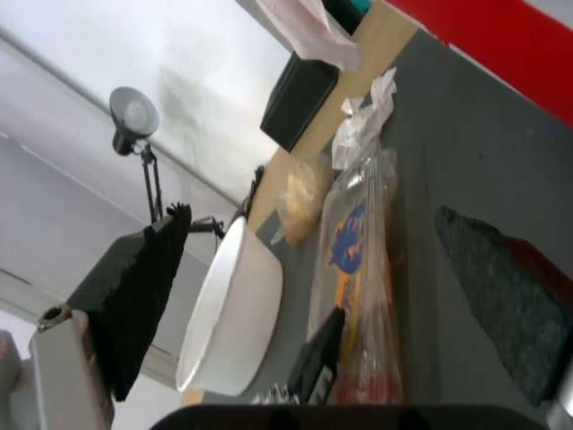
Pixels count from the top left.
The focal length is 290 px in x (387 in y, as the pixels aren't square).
[request] Can you tell how far the spot at pixel (511, 176) is from the camera?
[reply] 0.197 m
[request] Compared with the spot at pixel (346, 309), is the spot at pixel (221, 293) farther from the camera?
[reply] yes
[request] depth from camera for the spot at pixel (226, 157)
[reply] 1.041 m
[request] Which is nearer to us in this shot, the spot at pixel (415, 100) or the spot at pixel (249, 75)?
[reply] the spot at pixel (415, 100)
[request] Determine the distance from the spot at pixel (346, 309) to the spot at pixel (226, 157).
[reply] 0.862 m
[request] How far is the spot at pixel (288, 100) from me, looking through this camera?
[reply] 0.692 m
